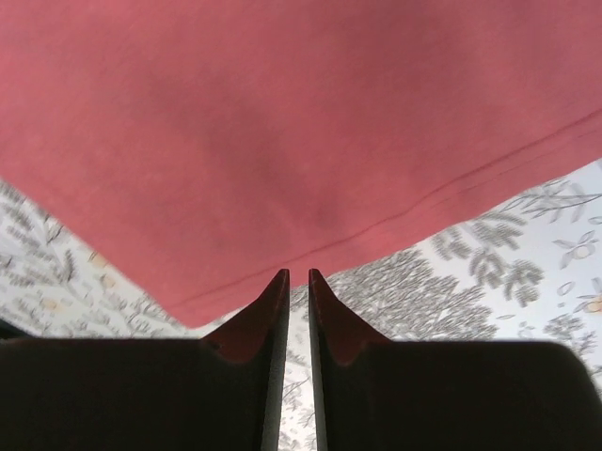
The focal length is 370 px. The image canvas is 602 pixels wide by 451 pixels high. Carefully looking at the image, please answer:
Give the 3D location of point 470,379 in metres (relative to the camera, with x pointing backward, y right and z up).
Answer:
(-0.032, 0.015, -0.013)

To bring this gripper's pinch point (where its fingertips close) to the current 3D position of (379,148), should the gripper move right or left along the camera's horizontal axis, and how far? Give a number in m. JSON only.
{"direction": "right", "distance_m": 0.032}

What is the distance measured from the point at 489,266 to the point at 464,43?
10.4cm

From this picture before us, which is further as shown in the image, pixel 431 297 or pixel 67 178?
pixel 431 297

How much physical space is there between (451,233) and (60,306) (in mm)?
236

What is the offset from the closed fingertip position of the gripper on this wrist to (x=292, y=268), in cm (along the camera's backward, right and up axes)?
(-4.1, -0.3, -0.1)

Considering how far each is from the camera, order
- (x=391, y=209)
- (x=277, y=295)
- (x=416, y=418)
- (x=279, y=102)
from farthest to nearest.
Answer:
(x=391, y=209) → (x=279, y=102) → (x=277, y=295) → (x=416, y=418)

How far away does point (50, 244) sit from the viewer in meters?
0.199

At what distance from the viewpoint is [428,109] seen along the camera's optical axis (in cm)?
13.4

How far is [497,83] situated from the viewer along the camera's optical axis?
12.6cm

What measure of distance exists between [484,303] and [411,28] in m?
0.140

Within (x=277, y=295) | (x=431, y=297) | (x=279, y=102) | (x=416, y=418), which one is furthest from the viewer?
(x=431, y=297)

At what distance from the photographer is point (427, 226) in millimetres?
165

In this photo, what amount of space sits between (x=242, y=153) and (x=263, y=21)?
50 mm

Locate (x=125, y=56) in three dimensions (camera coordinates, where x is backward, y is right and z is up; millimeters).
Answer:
(-133, -64, 63)

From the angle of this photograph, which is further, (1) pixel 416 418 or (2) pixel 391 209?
(2) pixel 391 209

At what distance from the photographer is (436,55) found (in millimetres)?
122

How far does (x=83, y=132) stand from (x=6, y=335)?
0.196 meters

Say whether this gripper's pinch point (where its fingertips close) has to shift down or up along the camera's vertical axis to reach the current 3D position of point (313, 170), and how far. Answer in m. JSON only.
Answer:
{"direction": "up", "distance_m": 0.044}

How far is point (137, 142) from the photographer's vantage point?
0.155 metres

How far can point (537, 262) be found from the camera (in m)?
0.171

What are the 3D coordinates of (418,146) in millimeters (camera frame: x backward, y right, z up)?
(-143, 45, 32)

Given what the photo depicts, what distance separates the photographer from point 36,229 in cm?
19.3

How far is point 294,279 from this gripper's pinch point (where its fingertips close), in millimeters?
46

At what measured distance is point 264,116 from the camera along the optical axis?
142mm

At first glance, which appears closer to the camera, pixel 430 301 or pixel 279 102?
pixel 279 102

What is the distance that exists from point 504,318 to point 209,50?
19.3 cm
